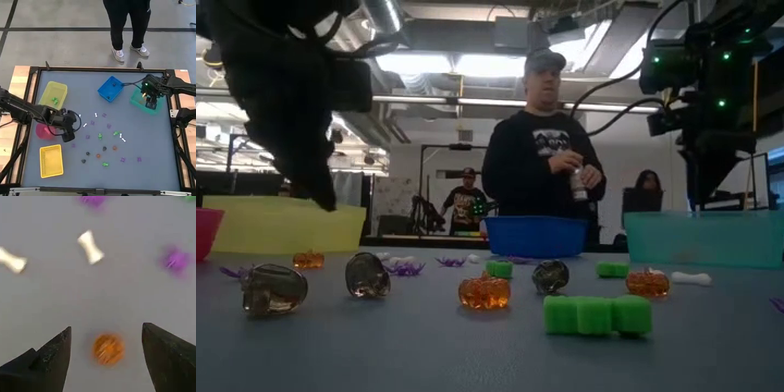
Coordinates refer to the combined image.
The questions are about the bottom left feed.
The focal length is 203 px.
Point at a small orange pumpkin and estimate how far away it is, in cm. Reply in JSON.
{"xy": [108, 348], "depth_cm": 15.0}
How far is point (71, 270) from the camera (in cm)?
16.3
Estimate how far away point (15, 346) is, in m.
0.151
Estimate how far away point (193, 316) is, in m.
0.169
